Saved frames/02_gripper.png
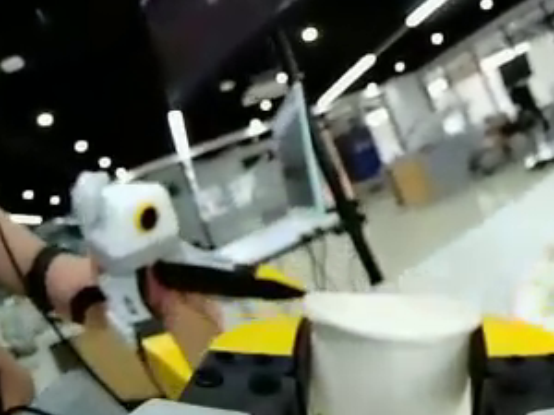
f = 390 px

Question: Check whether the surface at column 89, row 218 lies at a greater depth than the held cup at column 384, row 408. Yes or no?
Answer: Yes.

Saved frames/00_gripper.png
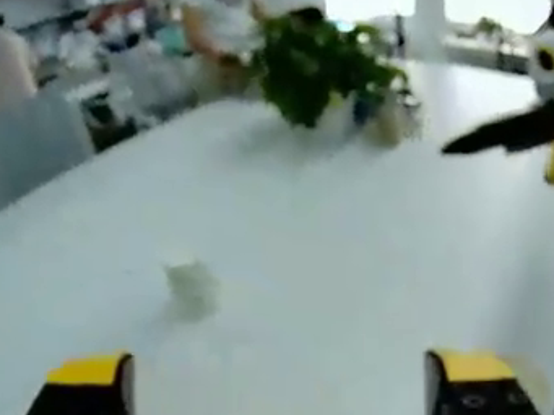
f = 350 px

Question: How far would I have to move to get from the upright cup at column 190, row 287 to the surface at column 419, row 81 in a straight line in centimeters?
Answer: About 129.8 centimetres.

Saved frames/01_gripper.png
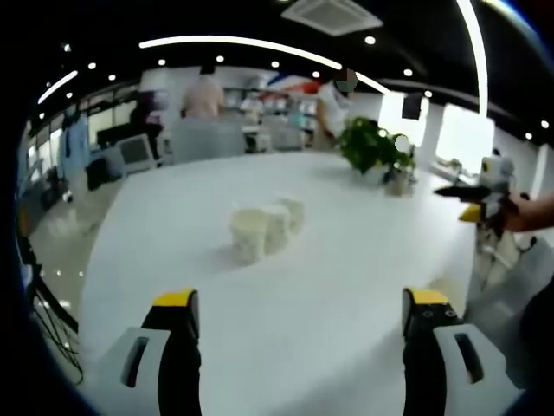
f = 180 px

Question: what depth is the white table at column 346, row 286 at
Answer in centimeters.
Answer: About 30.5 centimetres.

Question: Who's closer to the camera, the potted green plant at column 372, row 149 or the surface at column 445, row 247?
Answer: The surface at column 445, row 247.

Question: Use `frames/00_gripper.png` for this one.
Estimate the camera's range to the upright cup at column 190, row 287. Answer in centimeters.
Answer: About 38.7 centimetres.

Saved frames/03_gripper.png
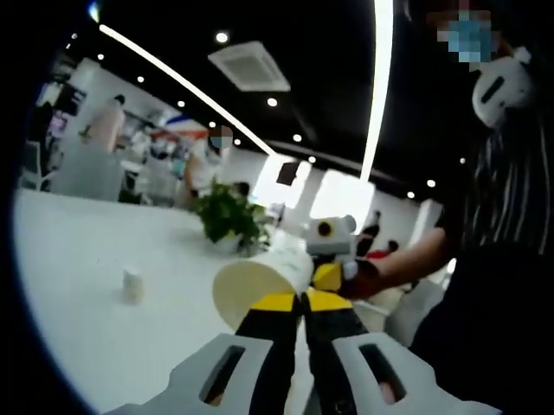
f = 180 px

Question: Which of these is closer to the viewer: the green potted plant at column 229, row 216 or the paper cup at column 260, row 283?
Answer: The paper cup.

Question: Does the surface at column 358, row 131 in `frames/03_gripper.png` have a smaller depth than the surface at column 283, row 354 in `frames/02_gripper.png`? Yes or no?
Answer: No.

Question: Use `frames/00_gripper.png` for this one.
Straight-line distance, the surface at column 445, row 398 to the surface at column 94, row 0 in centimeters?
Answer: About 553.6 centimetres.

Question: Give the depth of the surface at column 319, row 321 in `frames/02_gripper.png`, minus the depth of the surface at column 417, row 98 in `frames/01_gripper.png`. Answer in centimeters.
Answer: -134.4 centimetres.

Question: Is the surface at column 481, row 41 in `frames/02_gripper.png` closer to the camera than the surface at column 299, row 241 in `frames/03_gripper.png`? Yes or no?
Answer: No.

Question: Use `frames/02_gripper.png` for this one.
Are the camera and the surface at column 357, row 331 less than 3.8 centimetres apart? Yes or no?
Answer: No.

